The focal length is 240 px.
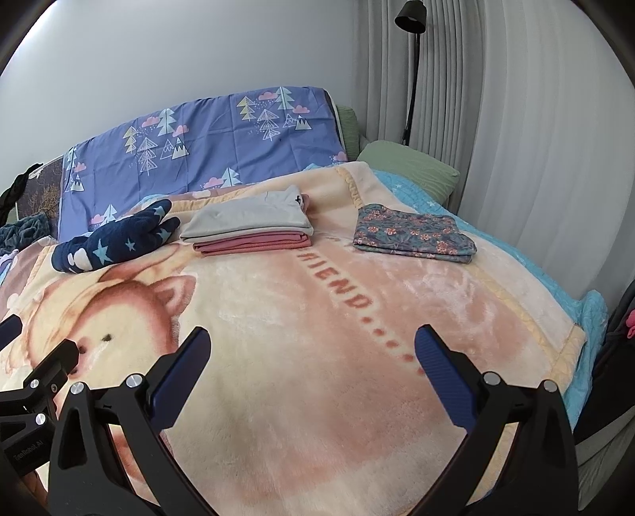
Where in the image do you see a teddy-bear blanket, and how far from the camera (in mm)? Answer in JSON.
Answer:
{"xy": [318, 337], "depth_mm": 255}

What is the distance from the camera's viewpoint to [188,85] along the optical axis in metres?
0.87

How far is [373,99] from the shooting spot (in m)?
1.20

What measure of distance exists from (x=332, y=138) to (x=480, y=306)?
1.08 meters

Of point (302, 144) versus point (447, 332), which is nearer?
point (447, 332)

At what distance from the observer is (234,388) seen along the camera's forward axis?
207mm

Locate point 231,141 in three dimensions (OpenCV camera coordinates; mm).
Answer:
(-388, -536, 979)

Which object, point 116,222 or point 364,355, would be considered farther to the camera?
point 116,222

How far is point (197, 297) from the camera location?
31.2 cm

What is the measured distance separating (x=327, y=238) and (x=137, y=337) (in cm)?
35.5

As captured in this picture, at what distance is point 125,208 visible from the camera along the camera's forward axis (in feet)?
2.72

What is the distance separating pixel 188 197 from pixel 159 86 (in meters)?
0.76

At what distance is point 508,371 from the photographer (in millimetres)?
186

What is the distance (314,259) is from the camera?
374 mm

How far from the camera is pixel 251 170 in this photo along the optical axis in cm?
101.1

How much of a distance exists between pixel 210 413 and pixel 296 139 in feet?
3.71

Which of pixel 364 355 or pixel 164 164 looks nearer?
pixel 364 355

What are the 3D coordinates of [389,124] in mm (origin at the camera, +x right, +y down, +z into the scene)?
(412, -736, 1159)
